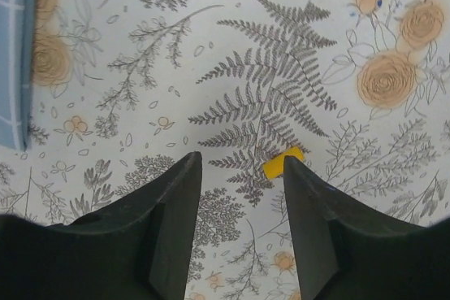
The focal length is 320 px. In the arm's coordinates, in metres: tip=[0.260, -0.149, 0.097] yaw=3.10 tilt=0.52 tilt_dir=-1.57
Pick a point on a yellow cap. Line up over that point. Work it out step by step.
Yellow cap: at (273, 167)
Going straight down, the gripper lands at: (245, 106)
Error right in the image ≈ 0.021 m
Error up in the image ≈ -0.047 m
Image right, in the arm's axes = (cos(yaw), sin(yaw)) = (cos(3.10), sin(3.10)) = (-0.999, 0.042)
Image up, in the arm's axes = (-sin(yaw), cos(yaw)) = (-0.042, -0.999)
Move = error right × image right + error up × image up = 0.021 × (-0.999, 0.042) + (-0.047) × (-0.042, -0.999) = (-0.019, 0.048) m
Target = tip + move = (0.260, -0.149) + (-0.019, 0.048) = (0.241, -0.101) m
Length of the move = √((-0.019)² + 0.048²) = 0.052 m
Lined up before the move (within 0.02 m)? 0.052 ≥ 0.02, so no
